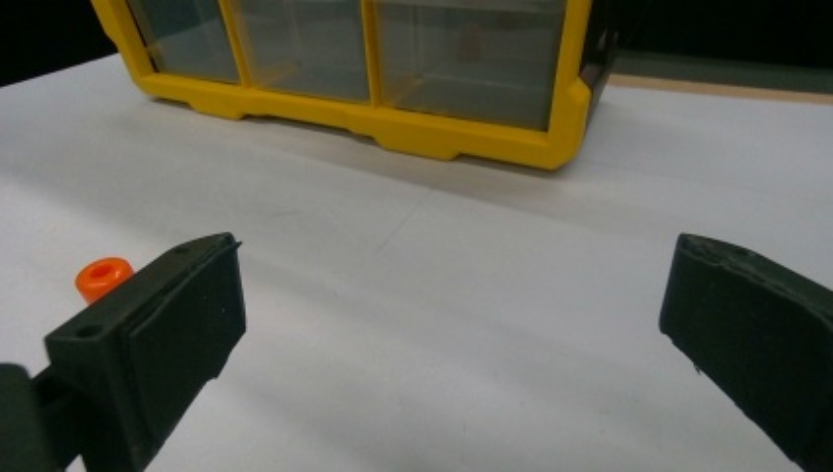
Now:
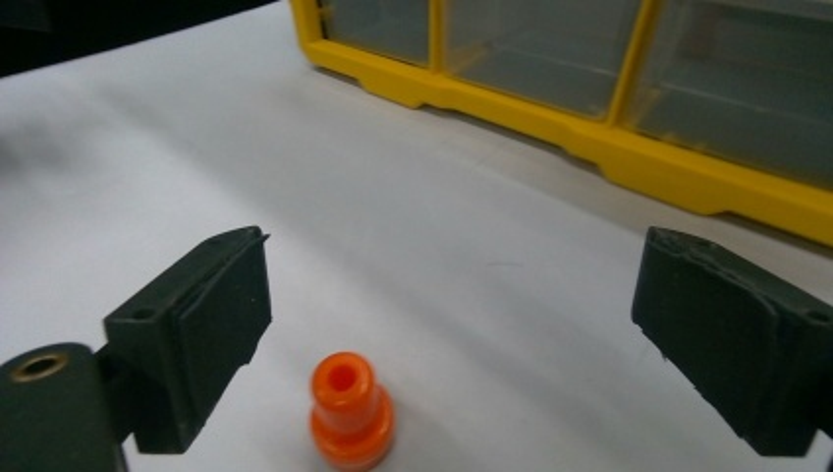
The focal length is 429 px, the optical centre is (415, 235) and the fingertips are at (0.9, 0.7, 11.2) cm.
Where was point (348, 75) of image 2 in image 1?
[179, 100]
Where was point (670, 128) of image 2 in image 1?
[423, 103]
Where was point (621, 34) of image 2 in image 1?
[361, 37]
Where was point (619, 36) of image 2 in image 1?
[360, 38]
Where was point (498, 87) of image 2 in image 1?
[295, 91]
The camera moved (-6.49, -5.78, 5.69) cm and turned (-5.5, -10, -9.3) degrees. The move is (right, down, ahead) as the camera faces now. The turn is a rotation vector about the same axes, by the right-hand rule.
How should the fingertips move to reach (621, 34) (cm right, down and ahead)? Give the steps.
Same point in image 1: (361, 37)
Lens distortion: small
Without the rotation = (361, 37) rotated by (5.5, 10, 9.3) degrees = (473, -16)
Parallax in x = 473 - 621 = -148 px
Pixels from centre = 473 - 415 = 58 px
Depth = (focal length · move right - pixels from centre · move ahead) / parallax = (429 · (-6.49) - 58 · 5.69) / (-148) = (-2784.21 - 330.02) / (-148) = -3114.23 / (-148) = 21.0 cm
Right of the camera ≈ 10.2 cm
Down from the camera ≈ -10.0 cm
Offset = (right, down, depth) - fingertips = (10.2, -10.0, 21.0) - (0.9, 0.7, 11.2) = (9.3, -10.7, 9.8) cm
Would closing now pinch that exact spot? no
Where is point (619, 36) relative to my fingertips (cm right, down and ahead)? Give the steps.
Same point in image 1: (360, 38)
Lens distortion: small
Without the rotation = (360, 38) rotated by (5.5, 10, 9.3) degrees = (472, -15)
Parallax in x = 472 - 619 = -147 px
Pixels from centre = 472 - 415 = 57 px
Depth = (focal length · move right - pixels from centre · move ahead) / parallax = (429 · (-6.49) - 57 · 5.69) / (-147) = (-2784.21 - 324.33) / (-147) = -3108.54 / (-147) = 21.1 cm
Right of the camera = (x - centre x) · depth / focal length = (619 - 415) · 21.1 / 429 = 10.0 cm
Down from the camera = (y - centre y) · depth / focal length = (36 - 235) · 21.1 / 429 = -9.8 cm
Offset = (right, down, depth) - fingertips = (10.0, -9.8, 21.1) - (0.9, 0.7, 11.2) = (9.1, -10.5, 9.9) cm
Would closing now pinch that exact spot? no
